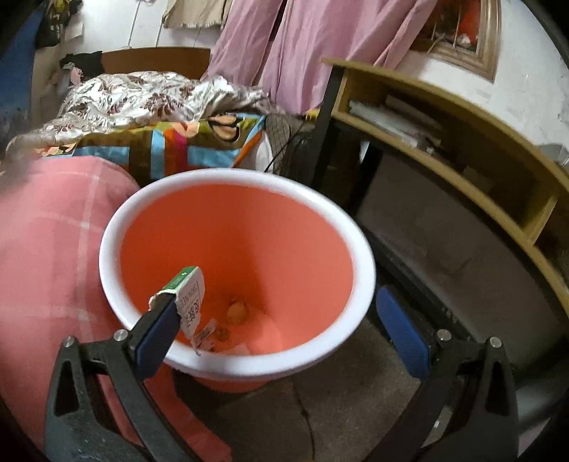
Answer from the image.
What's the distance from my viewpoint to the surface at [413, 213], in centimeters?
70 centimeters

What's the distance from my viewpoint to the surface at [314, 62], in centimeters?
76 centimeters

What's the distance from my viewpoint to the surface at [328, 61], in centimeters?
42 centimeters

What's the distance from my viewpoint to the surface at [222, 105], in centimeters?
84 centimeters

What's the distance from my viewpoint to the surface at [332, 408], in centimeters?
33 centimeters

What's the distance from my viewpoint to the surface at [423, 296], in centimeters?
64 centimeters

